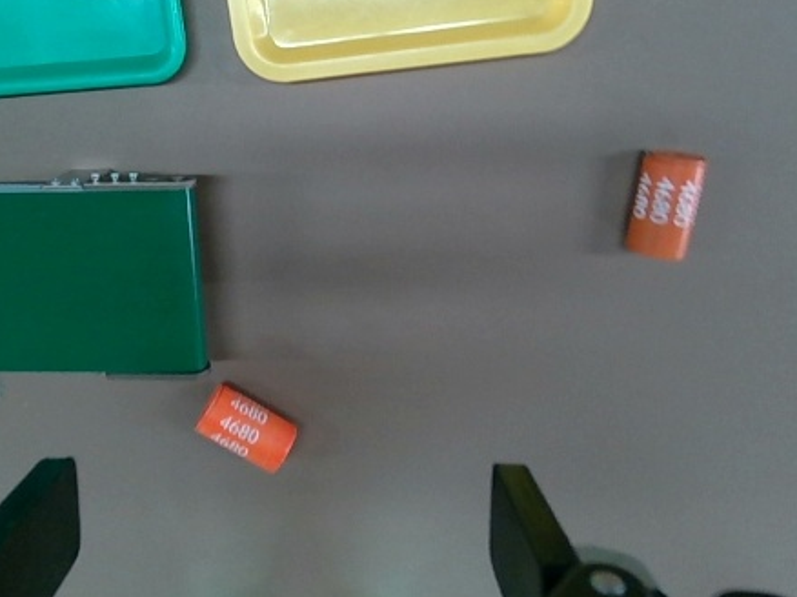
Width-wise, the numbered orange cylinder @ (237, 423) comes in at 1.9 inches.
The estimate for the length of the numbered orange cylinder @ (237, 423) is 3.2 inches.
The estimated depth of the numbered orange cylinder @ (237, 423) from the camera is 24.3 inches.
